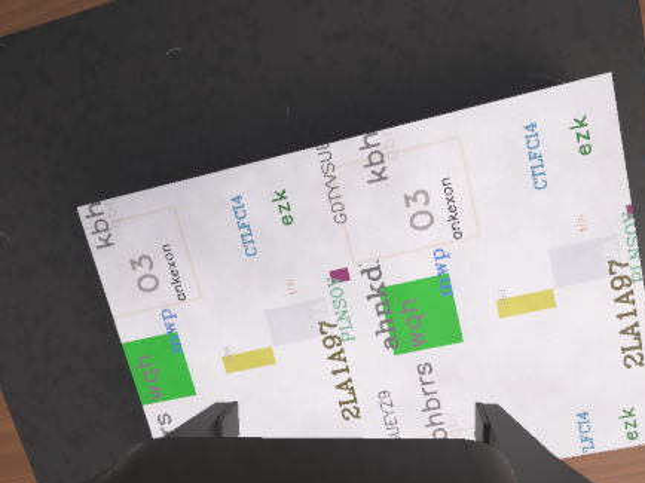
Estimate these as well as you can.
Is the separation between the book and the tool tip below 200 mm? -> Yes.
By how much should the gripper move forward to bring its tips level with point (467, 430)? No need to be exact. -> 71 mm.
Which vertical way does the arm shift, in its camera's picture, to aim straight at point (467, 430)? -> Down.
From the camera's perspective on the wrist, up or down to point at point (511, 130)? -> Up.
